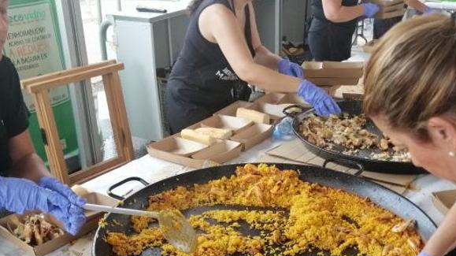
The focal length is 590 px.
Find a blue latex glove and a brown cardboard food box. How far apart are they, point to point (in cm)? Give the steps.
Blue latex glove: pixel (35, 201), depth ≈ 168.0 cm
Brown cardboard food box: pixel (61, 239), depth ≈ 168.3 cm
Offset in the image plane ≈ 13.2 cm
Depth offset = 168.3 − 168.0 = 0.3 cm
Distance = √(offset in the image plane² + depth offset²) = √(13.2² + 0.3²) = 13.2 cm
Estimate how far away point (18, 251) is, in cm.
168.1
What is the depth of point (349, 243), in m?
1.701
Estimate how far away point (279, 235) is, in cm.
174.5
